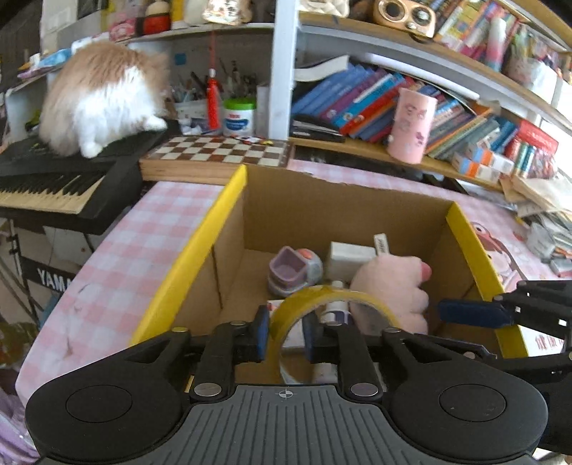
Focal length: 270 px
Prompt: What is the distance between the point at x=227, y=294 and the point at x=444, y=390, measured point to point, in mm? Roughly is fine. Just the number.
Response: 247

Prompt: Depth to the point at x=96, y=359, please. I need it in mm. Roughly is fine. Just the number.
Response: 199

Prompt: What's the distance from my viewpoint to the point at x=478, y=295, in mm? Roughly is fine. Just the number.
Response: 182

